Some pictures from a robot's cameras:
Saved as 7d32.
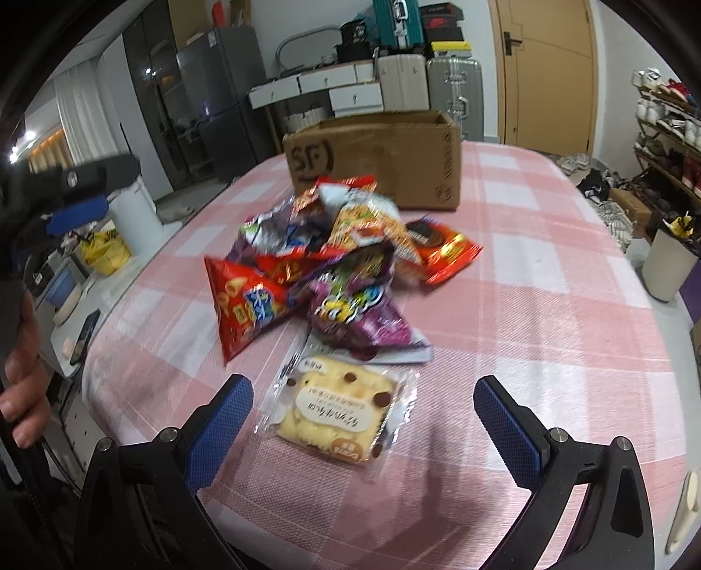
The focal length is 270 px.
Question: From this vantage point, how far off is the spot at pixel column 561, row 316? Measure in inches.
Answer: 7.7

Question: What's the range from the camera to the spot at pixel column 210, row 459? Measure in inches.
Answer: 2.6

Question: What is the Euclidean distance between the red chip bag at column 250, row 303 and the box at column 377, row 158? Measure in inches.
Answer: 9.1

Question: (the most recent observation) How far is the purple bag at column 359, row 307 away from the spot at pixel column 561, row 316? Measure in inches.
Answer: 7.2

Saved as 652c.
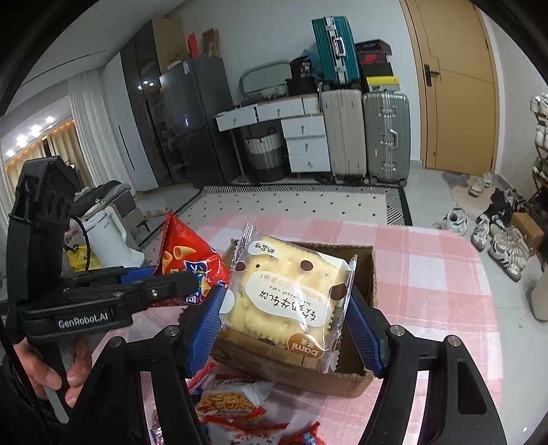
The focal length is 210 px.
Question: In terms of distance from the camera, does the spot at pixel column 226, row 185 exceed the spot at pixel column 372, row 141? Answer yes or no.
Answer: yes

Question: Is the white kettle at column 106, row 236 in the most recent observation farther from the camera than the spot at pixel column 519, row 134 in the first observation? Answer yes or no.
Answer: no

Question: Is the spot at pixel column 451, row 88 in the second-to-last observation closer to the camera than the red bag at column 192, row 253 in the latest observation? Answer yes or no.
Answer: no

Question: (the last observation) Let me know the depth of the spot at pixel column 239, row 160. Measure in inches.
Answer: 95.9

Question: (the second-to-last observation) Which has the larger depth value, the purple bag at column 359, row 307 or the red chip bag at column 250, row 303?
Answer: red chip bag

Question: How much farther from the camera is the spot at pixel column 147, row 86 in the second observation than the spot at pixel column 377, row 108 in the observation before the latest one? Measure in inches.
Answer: 10.9

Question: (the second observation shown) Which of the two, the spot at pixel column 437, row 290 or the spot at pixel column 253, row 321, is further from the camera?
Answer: spot at pixel column 437, row 290

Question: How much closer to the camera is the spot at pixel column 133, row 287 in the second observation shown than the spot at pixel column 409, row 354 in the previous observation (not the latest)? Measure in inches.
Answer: 3.7

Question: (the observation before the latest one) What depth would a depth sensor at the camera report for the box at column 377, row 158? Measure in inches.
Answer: 11.8

